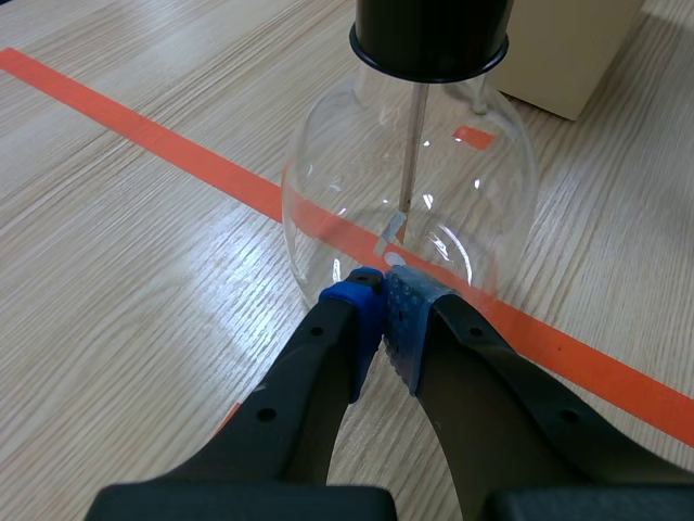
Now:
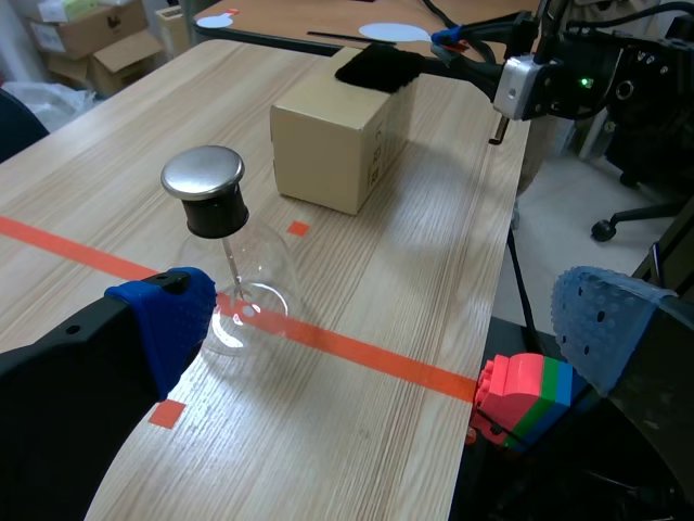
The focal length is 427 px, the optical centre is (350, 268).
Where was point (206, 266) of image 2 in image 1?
[374, 157]
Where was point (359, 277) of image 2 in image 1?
[591, 229]
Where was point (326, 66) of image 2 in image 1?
out of view
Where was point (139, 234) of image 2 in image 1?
[220, 107]
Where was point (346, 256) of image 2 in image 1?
[564, 188]
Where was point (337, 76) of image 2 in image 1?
out of view
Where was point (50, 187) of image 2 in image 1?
[100, 24]
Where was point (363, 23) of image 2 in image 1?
out of view
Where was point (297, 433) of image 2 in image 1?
out of view
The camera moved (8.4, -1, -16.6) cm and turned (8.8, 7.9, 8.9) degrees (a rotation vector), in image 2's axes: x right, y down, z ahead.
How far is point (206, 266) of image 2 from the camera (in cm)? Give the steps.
Same point in image 1: (374, 157)
Lens distortion: small
Without the rotation = (374, 157) rotated by (-8.8, -7.9, -8.9) degrees = (303, 227)
Parallax in x = 303 - 206 = 97 px
Pixels from centre = 303 - 350 = -47 px
Depth = (focal length * move right - pixels from centre * move ahead) / parallax = (427 * 8.4 - (-47) * (-16.6)) / 97 = (3586.8 - 780.2) / 97 = 2806.6 / 97 = 28.9 cm
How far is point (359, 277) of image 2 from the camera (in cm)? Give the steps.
Same point in image 1: (591, 229)
Lens distortion: small
Without the rotation = (591, 229) rotated by (-8.8, -7.9, -8.9) degrees = (514, 265)
Parallax in x = 514 - 359 = 155 px
Pixels from centre = 514 - 350 = 164 px
Depth = (focal length * move right - pixels from centre * move ahead) / parallax = (427 * 8.4 - 164 * (-16.6)) / 155 = (3586.8 - (-2722.4)) / 155 = 6309.2 / 155 = 40.7 cm
